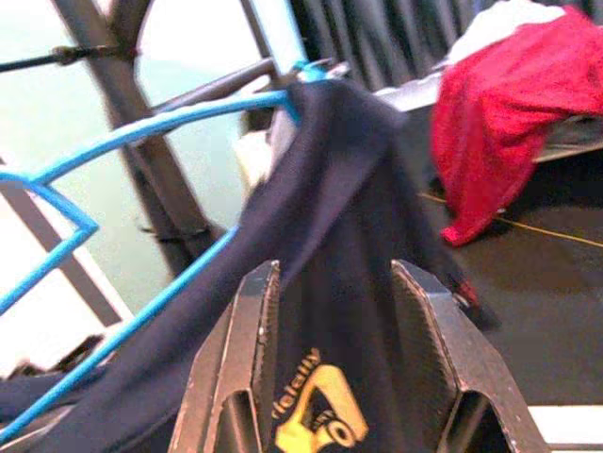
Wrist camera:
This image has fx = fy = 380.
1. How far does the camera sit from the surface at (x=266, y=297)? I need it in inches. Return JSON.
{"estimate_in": 3.4}
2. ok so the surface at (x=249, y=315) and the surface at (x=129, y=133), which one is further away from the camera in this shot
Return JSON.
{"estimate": "surface at (x=129, y=133)"}
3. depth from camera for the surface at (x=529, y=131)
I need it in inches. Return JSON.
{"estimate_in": 42.9}
